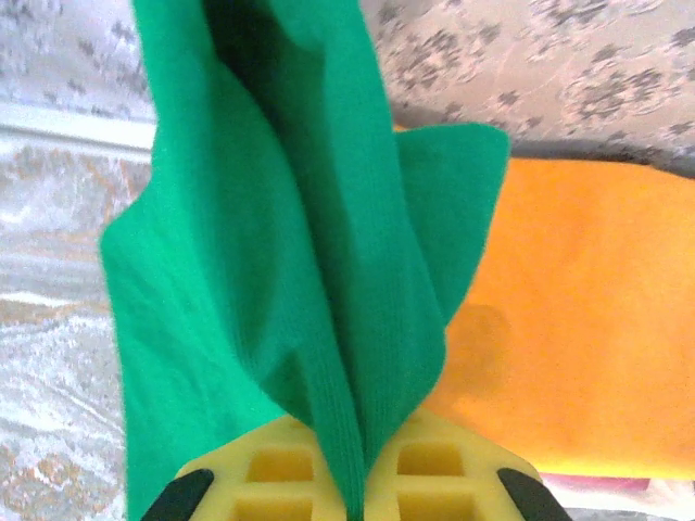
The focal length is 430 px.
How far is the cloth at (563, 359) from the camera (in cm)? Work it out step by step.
Real size: about 20.0 cm
Opposite edges: (559, 473), (572, 161)
Apparent size = sqrt((572 - 559)^2 + (473 - 161)^2) = 312 px
Distance = focal length * real size / apparent size = 430 * 20.0 / 312 = 27.6 cm
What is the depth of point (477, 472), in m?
0.061
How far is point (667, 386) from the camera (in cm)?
25.8
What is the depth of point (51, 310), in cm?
27.7
